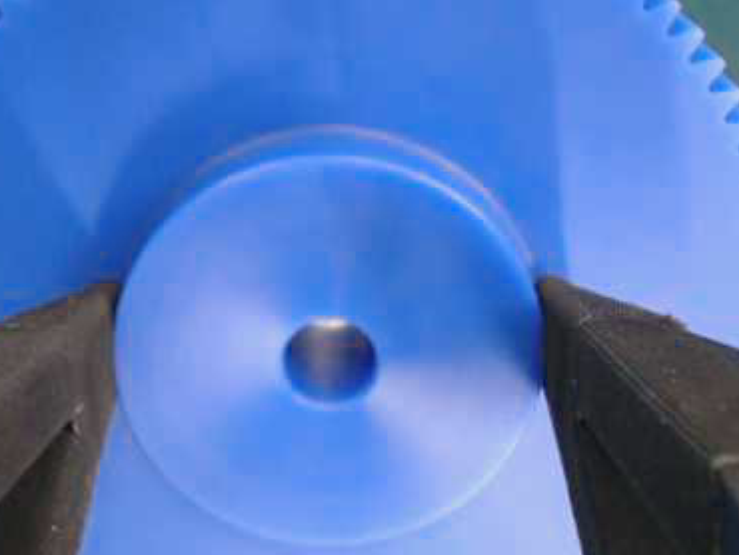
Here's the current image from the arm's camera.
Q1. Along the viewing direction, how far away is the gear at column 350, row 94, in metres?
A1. 0.161 m

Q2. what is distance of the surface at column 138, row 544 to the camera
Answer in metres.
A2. 0.177 m

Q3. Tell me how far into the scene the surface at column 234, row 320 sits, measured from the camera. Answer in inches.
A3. 6.1 in

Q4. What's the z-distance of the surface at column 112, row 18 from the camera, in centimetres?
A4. 15.8 cm

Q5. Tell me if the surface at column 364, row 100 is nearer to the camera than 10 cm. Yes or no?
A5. no

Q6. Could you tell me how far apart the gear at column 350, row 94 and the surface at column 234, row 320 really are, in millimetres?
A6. 32 mm

